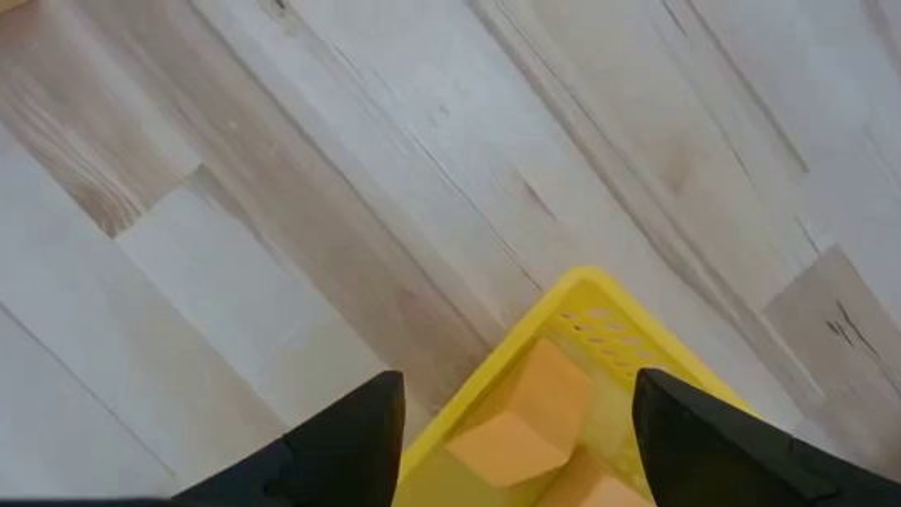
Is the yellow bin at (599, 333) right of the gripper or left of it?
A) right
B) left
A
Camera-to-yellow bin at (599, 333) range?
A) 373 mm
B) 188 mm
B
